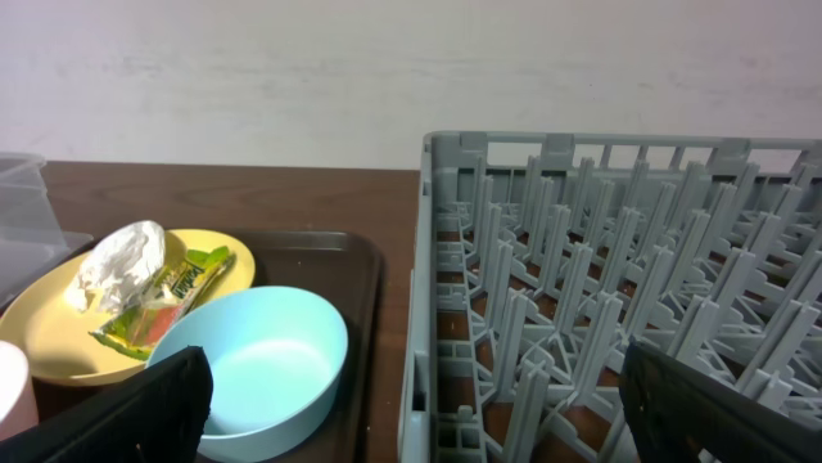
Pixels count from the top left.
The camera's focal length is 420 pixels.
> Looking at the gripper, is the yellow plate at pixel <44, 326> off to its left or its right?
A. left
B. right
A
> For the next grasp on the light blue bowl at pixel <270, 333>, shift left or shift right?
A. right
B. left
B
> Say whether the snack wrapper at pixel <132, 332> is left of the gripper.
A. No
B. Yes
B
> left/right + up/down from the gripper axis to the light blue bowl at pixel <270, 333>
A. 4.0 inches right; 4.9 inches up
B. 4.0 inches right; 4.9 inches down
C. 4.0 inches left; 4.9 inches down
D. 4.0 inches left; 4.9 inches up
C
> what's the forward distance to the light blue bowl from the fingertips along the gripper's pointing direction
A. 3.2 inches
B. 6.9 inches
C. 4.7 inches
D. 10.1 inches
B
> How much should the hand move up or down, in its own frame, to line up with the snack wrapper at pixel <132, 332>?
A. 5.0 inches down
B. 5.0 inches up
A
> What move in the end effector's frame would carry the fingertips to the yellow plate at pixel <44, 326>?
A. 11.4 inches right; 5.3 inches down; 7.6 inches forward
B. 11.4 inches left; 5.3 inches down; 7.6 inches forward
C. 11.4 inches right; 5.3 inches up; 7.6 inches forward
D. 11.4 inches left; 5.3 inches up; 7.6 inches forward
B
